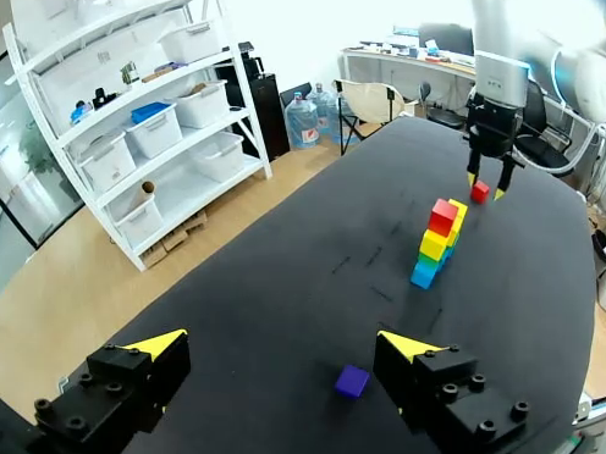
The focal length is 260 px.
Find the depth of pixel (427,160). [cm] 56.4 centimetres
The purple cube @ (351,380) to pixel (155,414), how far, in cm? 22.9 centimetres
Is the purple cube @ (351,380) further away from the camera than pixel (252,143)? No
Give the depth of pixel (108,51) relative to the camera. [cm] 96.7 centimetres
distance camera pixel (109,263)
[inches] 58.0 inches
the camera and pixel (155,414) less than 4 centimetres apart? No
